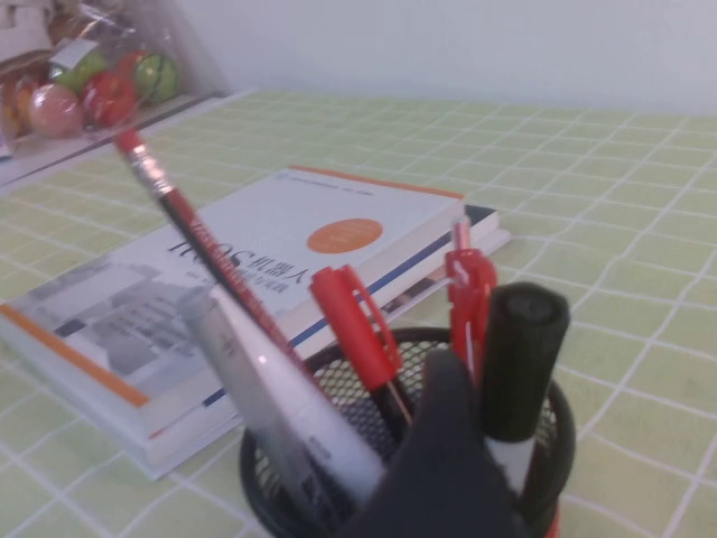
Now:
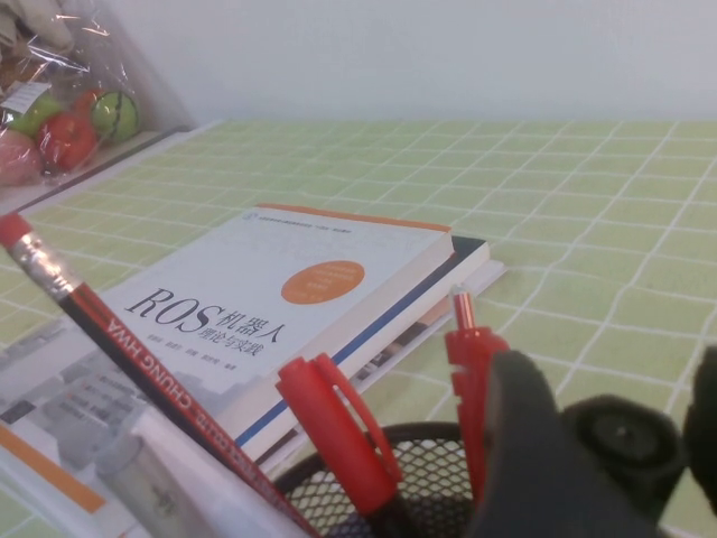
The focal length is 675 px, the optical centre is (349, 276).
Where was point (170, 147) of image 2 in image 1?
[206, 111]
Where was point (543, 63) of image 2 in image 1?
[567, 51]
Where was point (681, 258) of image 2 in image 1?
[672, 237]
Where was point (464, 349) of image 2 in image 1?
[458, 264]
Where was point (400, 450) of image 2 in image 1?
[402, 348]
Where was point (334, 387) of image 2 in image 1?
[354, 291]
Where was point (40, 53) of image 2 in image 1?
[90, 11]
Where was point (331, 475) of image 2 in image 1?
[345, 363]
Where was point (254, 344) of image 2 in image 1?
[281, 284]
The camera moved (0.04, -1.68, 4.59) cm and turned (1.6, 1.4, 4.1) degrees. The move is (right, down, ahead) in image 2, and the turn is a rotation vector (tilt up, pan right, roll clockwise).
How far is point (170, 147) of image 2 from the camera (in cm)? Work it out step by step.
Match in image 1: (206, 111)
Lens distortion: small
Corrected for the turn = (206, 111) rotated by (-1.6, -1.4, -4.1) degrees = (179, 141)
Parallax in x = 179 - 170 = 9 px, too small to triangulate
Estimated depth ~ 92.8 cm
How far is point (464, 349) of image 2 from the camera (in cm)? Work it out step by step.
Match in image 1: (458, 264)
Lens distortion: small
Corrected for the turn = (458, 264) rotated by (-1.6, -1.4, -4.1) degrees = (441, 276)
Parallax in y = 276 - 349 = -73 px
Pixels from centre = 276 - 276 = 0 px
Depth = (focal length * move down - pixels from centre * move ahead) / parallax = (675 * (-1.68) - 0 * 4.59) / (-73) = (-1134 - 0) / (-73) = -1134 / (-73) = 15.5 cm
